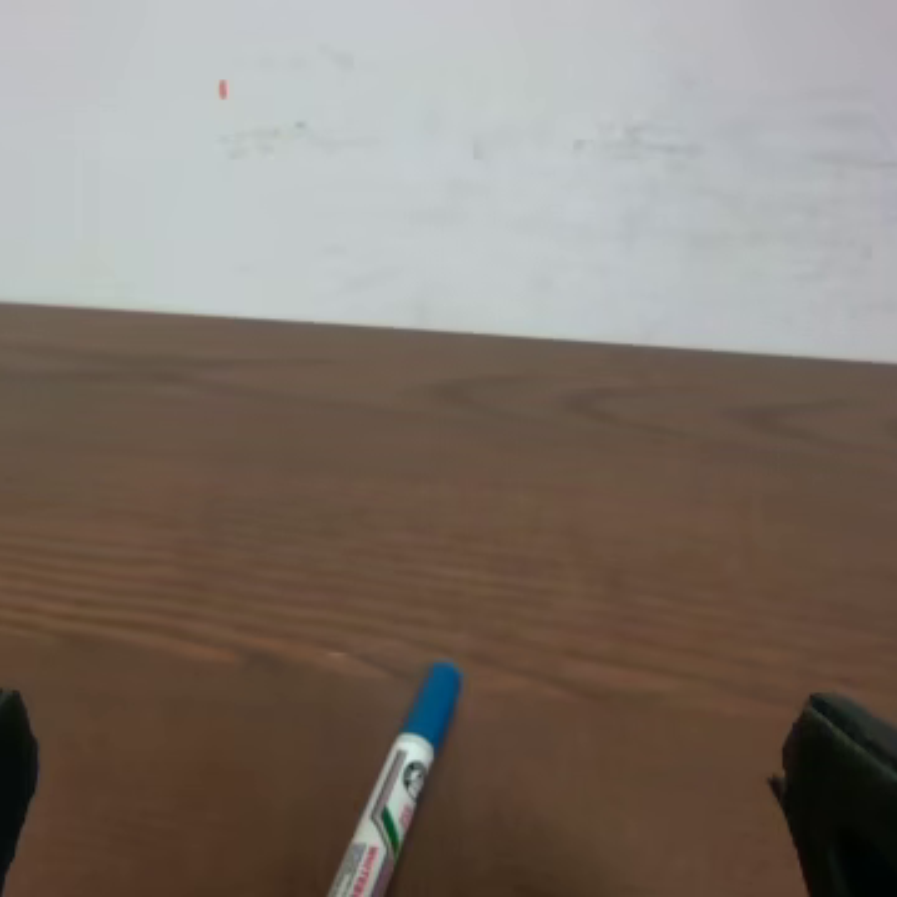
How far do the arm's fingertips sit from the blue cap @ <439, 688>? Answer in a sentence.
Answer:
The gap from the gripper tips to the blue cap @ <439, 688> is around 217 mm.
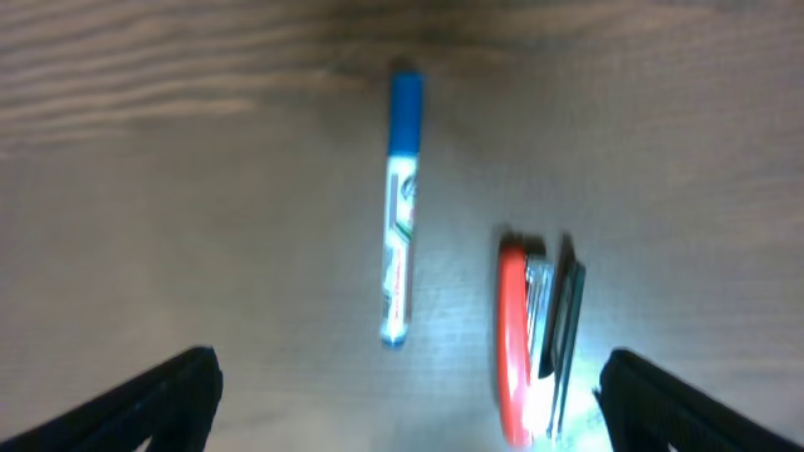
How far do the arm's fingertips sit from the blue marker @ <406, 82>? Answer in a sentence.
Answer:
The gap from the gripper tips to the blue marker @ <406, 82> is around 140 mm.
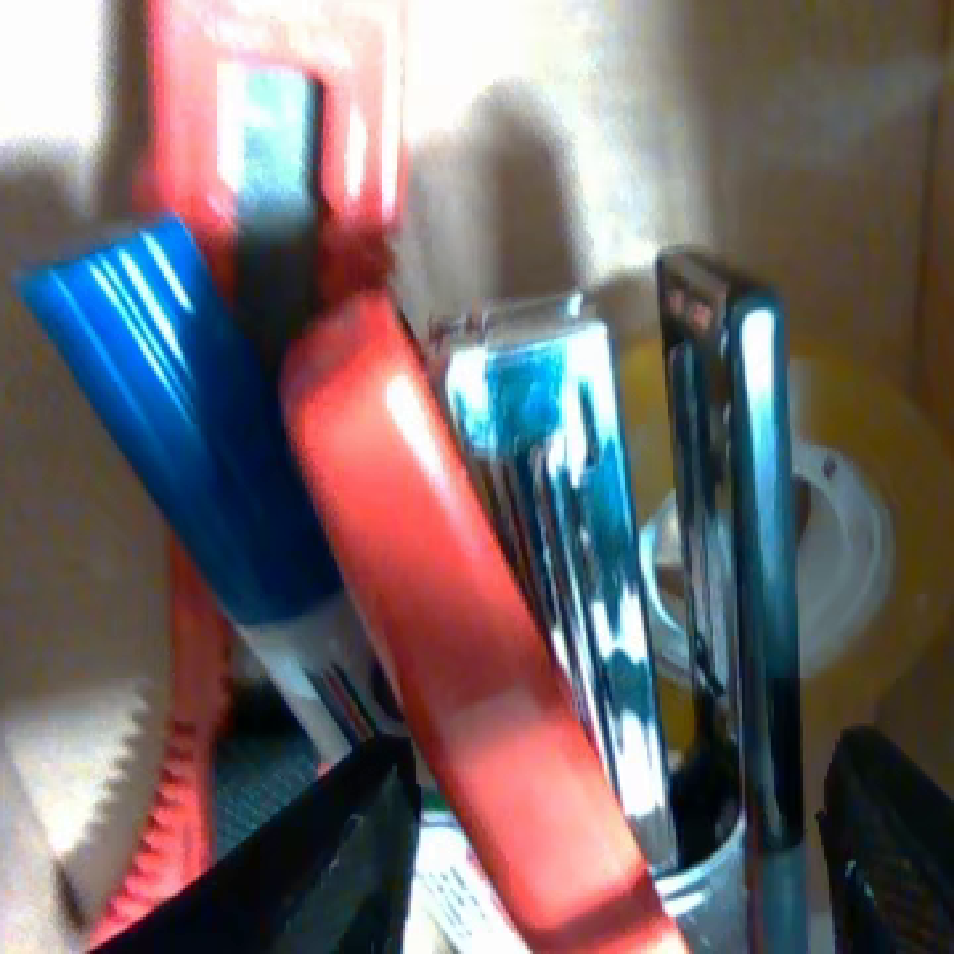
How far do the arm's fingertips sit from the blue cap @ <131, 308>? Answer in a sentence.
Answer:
The gap from the gripper tips to the blue cap @ <131, 308> is around 66 mm.
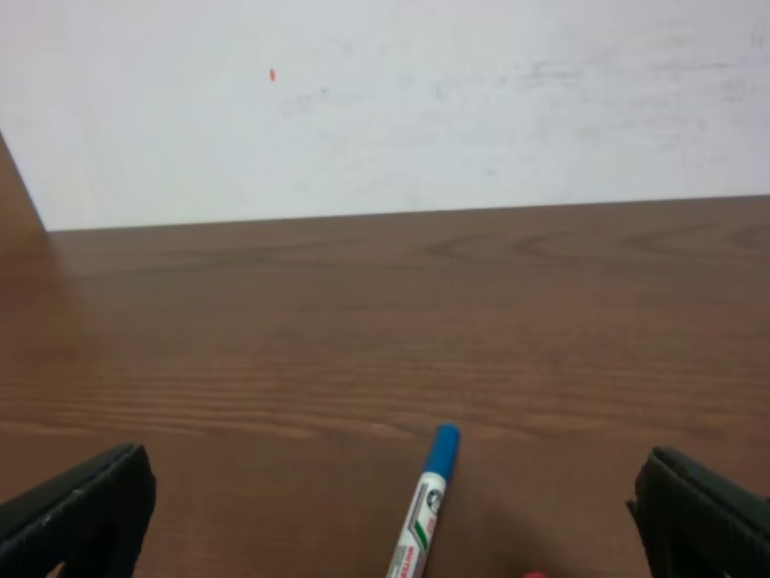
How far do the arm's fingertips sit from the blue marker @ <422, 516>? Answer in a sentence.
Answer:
The gap from the gripper tips to the blue marker @ <422, 516> is around 182 mm.
